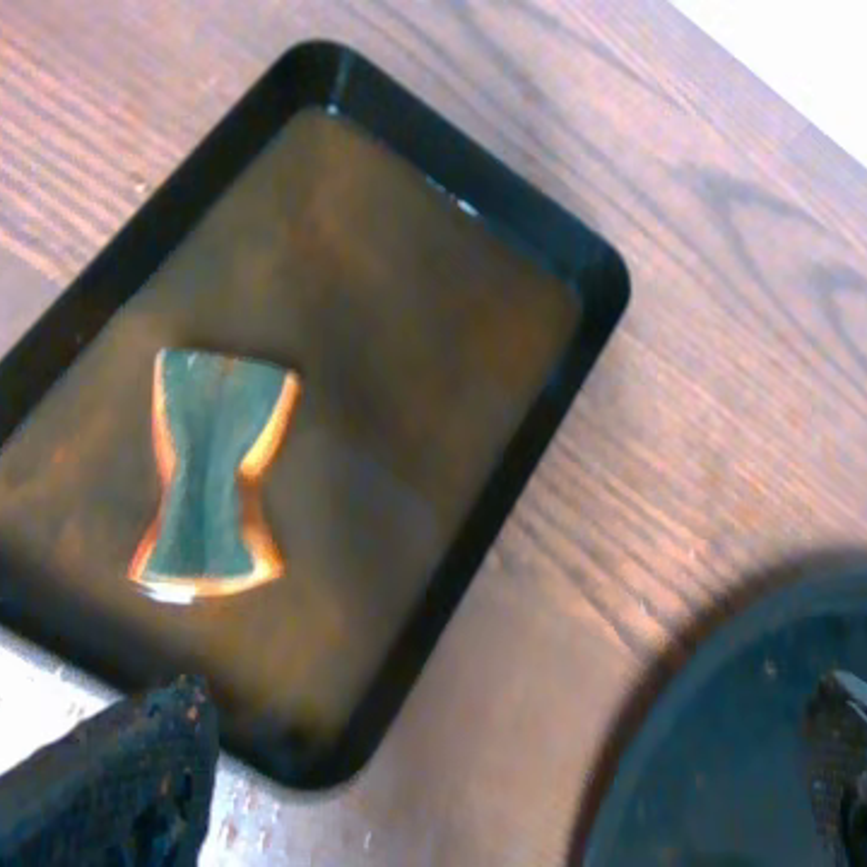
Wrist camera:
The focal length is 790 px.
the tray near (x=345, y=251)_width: 19 cm
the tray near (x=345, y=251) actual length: 27 cm
